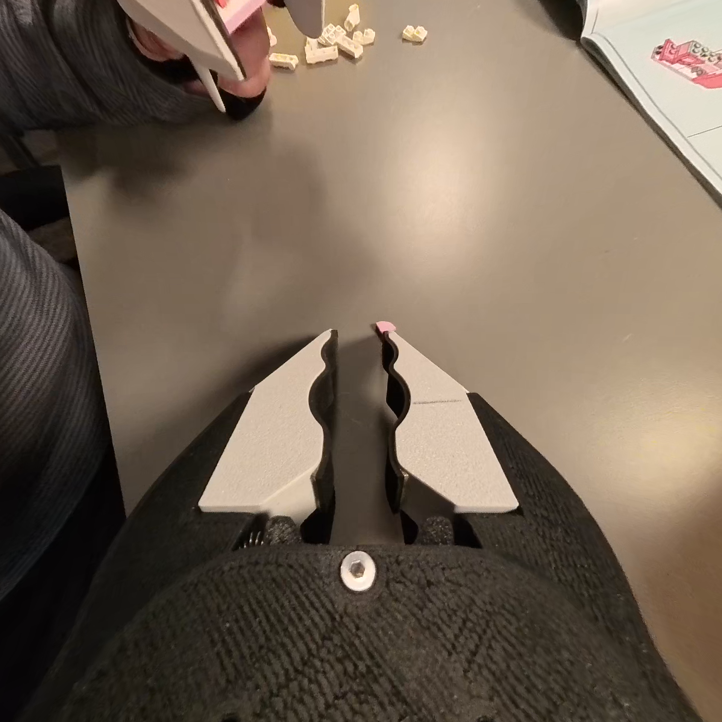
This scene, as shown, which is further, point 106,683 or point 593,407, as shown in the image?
point 593,407

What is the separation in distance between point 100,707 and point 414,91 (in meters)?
0.293

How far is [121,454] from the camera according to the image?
0.160 m

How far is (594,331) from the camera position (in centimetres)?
14.3

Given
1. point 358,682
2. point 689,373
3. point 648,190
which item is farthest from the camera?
point 648,190

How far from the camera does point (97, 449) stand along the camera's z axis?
0.224 meters

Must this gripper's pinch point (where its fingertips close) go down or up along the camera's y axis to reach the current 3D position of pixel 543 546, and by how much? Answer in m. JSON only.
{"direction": "down", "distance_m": 0.048}

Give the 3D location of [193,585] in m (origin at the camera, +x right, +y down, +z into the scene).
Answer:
(-0.027, 0.036, 0.049)

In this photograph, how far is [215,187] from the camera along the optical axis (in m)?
0.209

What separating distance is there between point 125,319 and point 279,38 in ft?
0.848

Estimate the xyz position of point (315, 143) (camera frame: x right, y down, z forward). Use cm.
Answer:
(-3.1, -14.9, 20.8)

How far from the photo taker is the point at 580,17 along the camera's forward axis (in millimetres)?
206

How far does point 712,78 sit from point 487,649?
303 millimetres

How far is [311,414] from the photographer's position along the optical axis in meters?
0.087

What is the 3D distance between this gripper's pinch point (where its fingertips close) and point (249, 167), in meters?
0.154

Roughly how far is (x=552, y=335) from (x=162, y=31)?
0.201 m

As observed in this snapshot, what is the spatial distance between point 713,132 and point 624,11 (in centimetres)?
10.5

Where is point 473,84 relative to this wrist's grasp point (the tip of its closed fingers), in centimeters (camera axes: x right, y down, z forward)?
(7.5, -17.1, 4.9)

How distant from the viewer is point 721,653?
0.104 metres

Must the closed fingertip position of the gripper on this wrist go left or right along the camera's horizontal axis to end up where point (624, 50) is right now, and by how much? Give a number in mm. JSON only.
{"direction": "right", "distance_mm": 162}

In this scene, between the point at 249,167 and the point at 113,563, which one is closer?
the point at 113,563

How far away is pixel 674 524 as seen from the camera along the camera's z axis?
0.117m

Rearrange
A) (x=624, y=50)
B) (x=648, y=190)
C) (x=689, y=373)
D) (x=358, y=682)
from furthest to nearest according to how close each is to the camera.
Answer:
(x=624, y=50)
(x=648, y=190)
(x=689, y=373)
(x=358, y=682)

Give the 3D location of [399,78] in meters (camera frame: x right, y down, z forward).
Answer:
(0.028, -0.200, 0.214)

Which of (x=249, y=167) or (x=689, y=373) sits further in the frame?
(x=249, y=167)

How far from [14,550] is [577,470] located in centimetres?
32.3

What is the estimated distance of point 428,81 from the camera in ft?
0.685
